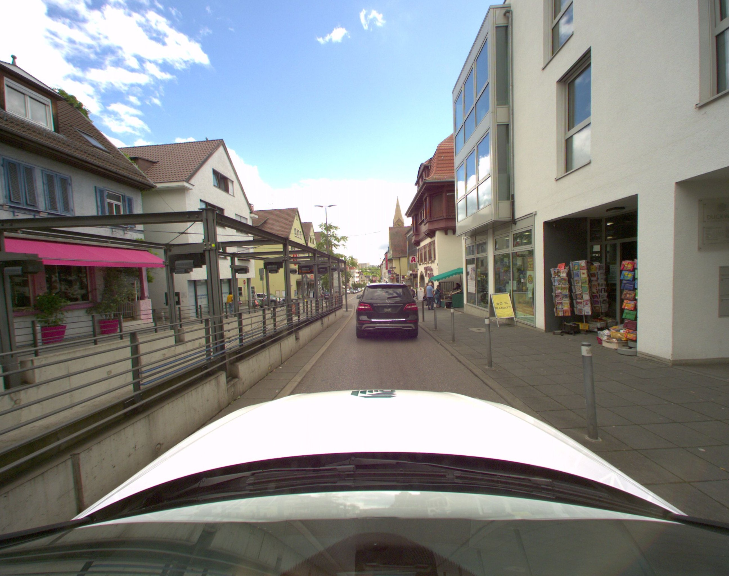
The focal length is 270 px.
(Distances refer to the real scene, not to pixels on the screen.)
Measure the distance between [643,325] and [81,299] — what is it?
18.4 meters

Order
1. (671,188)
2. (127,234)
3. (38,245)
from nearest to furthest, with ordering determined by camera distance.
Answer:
(671,188), (38,245), (127,234)

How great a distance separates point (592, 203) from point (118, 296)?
1695 centimetres

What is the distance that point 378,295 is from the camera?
331 inches

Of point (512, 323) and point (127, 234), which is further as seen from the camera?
point (127, 234)

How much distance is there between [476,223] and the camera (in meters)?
10.7

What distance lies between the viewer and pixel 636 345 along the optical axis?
5070mm

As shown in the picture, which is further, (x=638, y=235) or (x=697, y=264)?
(x=638, y=235)

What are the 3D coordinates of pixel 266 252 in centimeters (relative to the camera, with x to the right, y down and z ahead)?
(-366, -117, 965)

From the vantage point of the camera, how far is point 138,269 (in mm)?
14495

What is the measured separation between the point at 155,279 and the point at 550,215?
69.3ft

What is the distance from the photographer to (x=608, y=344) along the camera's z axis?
5760mm

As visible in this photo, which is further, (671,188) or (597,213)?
(597,213)

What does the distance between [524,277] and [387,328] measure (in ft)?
15.7

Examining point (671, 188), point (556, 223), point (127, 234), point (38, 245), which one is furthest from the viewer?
point (127, 234)

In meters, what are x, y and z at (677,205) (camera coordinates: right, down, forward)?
(5.00, -1.30, 4.43)

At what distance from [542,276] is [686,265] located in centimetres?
332

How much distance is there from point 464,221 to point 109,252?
15.6m

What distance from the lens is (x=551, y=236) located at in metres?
7.59

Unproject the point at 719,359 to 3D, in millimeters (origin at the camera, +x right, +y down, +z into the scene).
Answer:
(5763, 1191, 4499)

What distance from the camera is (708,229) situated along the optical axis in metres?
4.43

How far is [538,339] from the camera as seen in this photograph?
6.91m

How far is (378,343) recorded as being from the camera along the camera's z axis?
7.65 m
